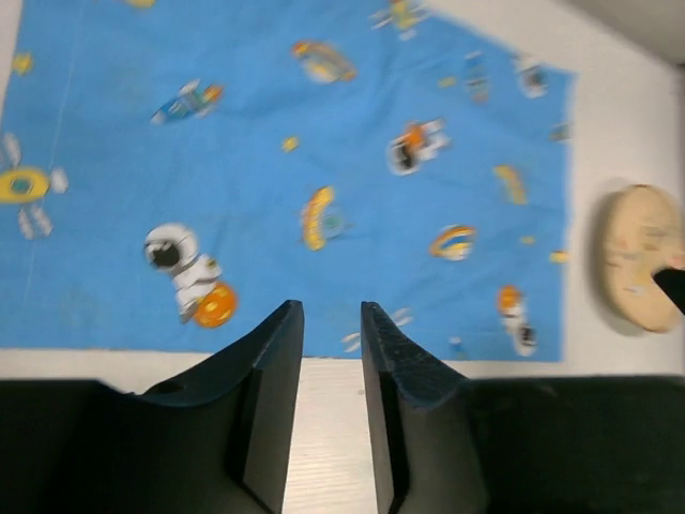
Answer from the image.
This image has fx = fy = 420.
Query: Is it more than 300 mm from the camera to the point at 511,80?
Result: yes
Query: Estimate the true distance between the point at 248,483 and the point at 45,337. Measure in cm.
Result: 26.4
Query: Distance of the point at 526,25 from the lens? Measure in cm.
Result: 50.8
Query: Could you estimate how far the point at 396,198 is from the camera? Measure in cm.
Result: 39.7
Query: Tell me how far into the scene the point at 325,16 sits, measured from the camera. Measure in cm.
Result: 37.6
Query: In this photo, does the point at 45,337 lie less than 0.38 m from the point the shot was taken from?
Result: yes
